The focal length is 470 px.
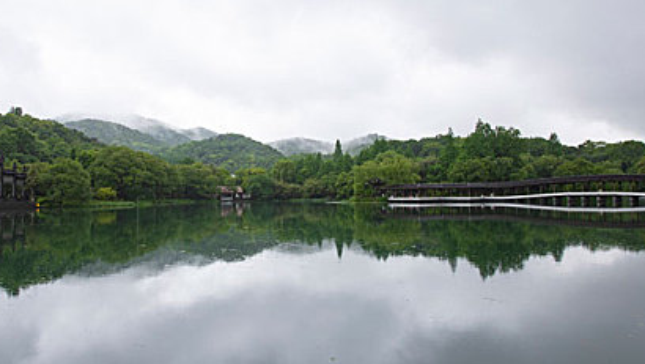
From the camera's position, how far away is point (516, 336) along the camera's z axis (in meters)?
7.54

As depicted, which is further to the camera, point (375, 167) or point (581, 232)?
point (375, 167)

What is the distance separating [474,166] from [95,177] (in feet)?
164

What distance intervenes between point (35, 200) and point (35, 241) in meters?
32.9

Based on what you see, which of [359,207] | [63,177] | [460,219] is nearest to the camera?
[460,219]

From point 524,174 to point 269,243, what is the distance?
54.0 meters

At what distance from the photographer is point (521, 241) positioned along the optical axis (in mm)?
19494

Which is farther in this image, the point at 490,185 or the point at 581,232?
the point at 490,185

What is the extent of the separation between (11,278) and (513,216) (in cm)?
3141

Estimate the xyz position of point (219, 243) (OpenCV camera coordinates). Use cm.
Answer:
(-441, 260, 1949)

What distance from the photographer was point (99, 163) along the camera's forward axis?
59.0m

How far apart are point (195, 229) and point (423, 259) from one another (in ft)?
49.7

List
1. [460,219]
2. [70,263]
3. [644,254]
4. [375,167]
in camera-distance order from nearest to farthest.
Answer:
[70,263]
[644,254]
[460,219]
[375,167]

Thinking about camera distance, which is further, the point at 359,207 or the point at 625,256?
the point at 359,207

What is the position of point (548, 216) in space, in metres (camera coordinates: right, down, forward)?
(15.42, 2.37, 34.02)

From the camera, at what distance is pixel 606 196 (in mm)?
46098

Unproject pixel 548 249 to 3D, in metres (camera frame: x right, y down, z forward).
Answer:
(7.79, 2.35, 17.21)

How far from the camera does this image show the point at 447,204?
5816cm

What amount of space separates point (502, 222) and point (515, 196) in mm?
30506

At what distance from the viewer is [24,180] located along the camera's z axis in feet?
152

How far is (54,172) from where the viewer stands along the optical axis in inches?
1846

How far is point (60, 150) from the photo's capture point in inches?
2930

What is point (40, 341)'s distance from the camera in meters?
6.82
